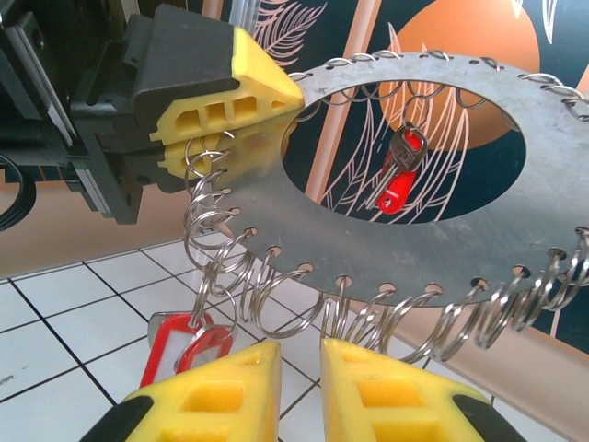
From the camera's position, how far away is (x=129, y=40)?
0.460 feet

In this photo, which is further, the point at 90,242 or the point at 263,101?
the point at 90,242

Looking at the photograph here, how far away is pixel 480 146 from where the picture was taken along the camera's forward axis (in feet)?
1.76

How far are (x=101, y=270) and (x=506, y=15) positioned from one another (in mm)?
706

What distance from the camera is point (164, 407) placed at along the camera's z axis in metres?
0.06

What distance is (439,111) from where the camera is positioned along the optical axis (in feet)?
1.85

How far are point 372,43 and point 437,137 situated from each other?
19.5cm

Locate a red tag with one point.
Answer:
(184, 345)

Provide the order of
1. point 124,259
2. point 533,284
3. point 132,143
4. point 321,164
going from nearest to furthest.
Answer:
point 533,284
point 132,143
point 124,259
point 321,164

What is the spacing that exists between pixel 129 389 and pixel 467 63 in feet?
1.42

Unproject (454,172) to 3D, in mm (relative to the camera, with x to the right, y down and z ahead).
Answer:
(249, -81, 563)

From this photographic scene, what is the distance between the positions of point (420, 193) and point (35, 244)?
63.2cm

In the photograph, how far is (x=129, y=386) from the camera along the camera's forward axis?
0.40 meters

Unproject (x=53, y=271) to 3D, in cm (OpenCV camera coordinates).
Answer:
(-36.7, 7.1, 55.0)

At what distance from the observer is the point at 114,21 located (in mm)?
145

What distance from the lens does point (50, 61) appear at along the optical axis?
0.12 meters

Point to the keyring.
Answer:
[368,239]

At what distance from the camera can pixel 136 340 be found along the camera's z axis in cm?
46.4
